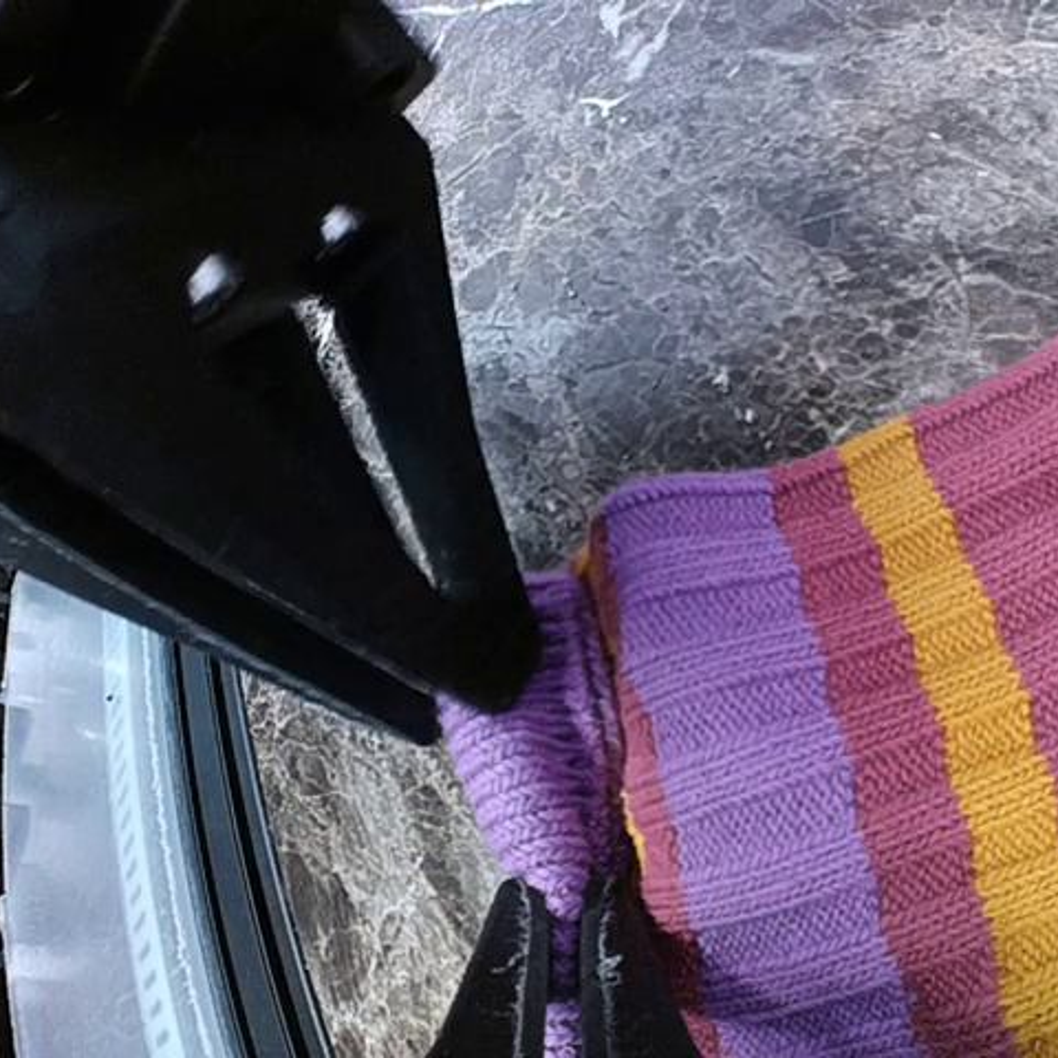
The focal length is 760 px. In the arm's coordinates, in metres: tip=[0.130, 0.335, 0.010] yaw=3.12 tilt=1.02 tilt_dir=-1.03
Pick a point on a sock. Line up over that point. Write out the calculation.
Sock: at (918, 704)
Going straight down, the gripper lands at: (599, 907)
Gap right in the picture ≈ 0.049 m
Gap up in the picture ≈ 0.024 m
Picture right, in the arm's axes = (cos(yaw), sin(yaw)) = (cos(3.12), sin(3.12)) = (-1.000, 0.022)
Picture up, in the arm's axes = (-sin(yaw), cos(yaw)) = (-0.022, -1.000)
Move = gap right × picture right + gap up × picture up = 0.049 × (-1.000, 0.022) + 0.024 × (-0.022, -1.000) = (-0.050, -0.023) m
Goal = tip + move = (0.130, 0.335) + (-0.050, -0.023) = (0.080, 0.312) m
Length of the move = √((-0.050)² + (-0.023)²) = 0.055 m
Lined up before the move (within 0.02 m)? 0.055 ≥ 0.02, so no
